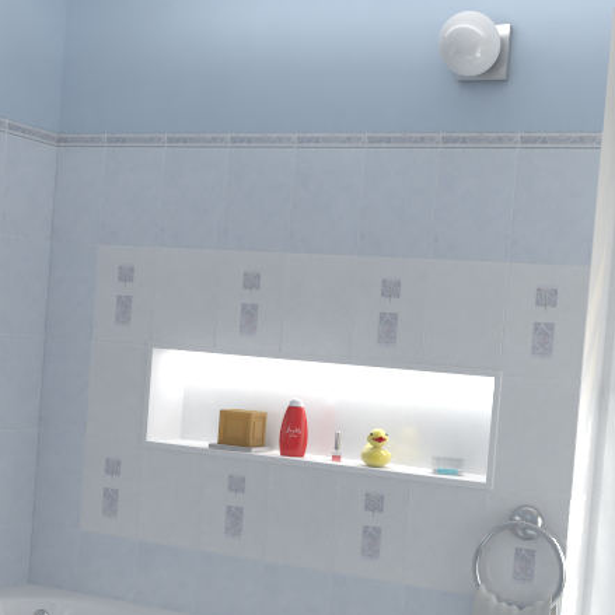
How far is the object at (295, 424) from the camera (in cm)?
407.1
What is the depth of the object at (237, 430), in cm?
417.7
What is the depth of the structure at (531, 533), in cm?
363.6
